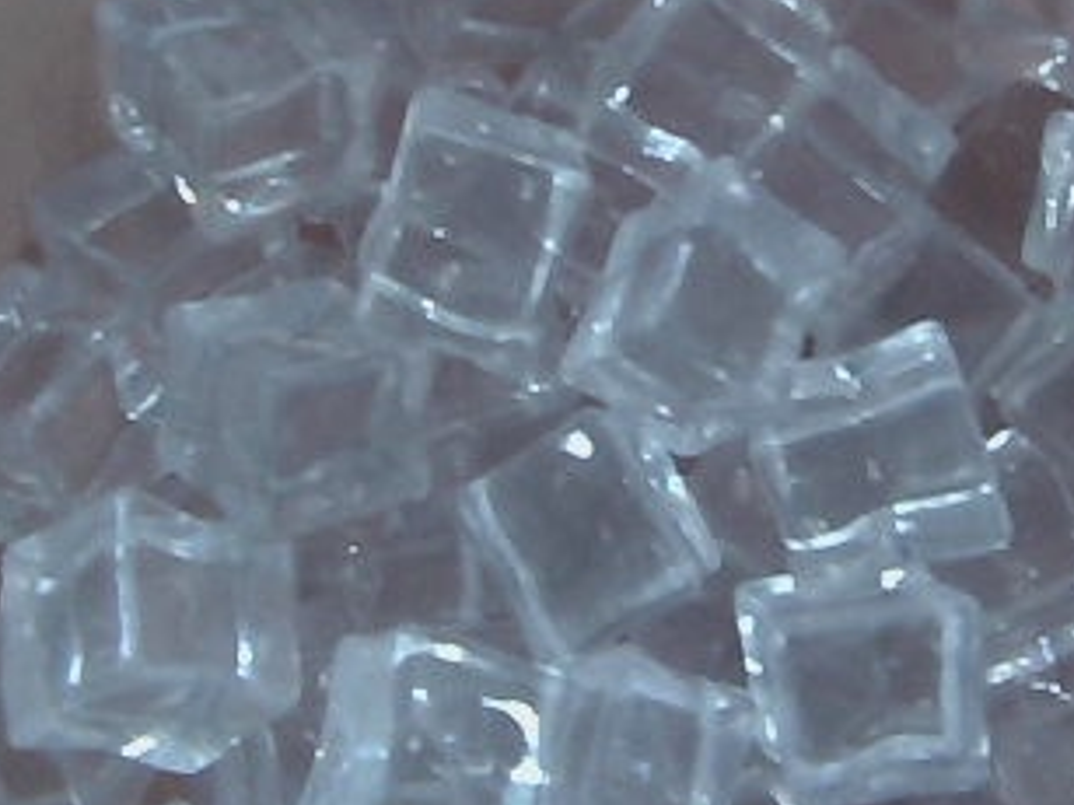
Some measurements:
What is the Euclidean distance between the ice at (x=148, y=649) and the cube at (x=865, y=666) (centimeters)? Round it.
around 8 centimeters

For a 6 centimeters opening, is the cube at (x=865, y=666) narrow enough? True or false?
true

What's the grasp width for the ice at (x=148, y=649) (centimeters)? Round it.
around 3 centimeters

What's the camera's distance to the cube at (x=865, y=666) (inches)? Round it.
around 7 inches

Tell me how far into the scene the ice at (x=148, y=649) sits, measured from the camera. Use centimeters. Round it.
around 17 centimeters

